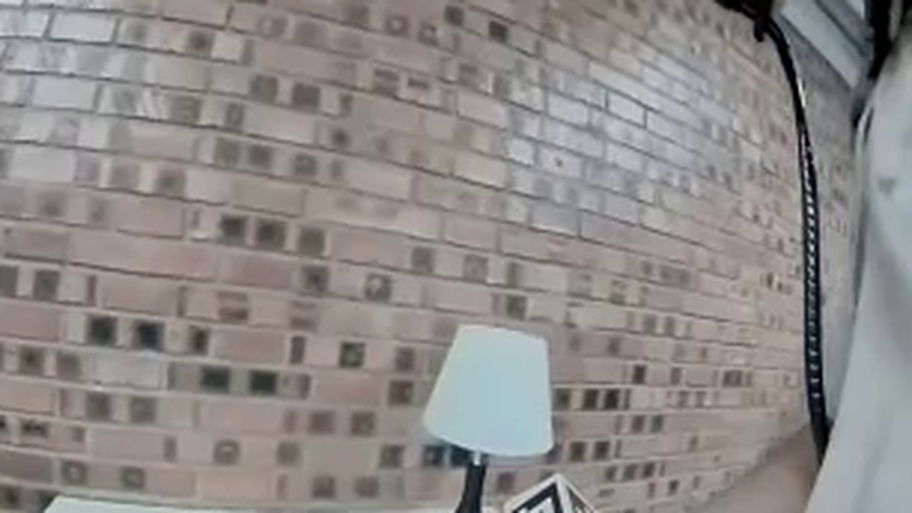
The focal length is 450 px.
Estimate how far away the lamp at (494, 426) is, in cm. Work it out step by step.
Physical size ≈ 20.6 cm
Edge pixels: (424, 426), (552, 426)
Size in pixels = 552 - 424 = 128 px
Distance from the camera = focal length * physical size / size in pixels = 450 * 20.6 / 128 = 72.4 cm
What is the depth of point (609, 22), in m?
0.898
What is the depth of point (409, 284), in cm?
78.5
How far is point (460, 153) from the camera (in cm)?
80.0
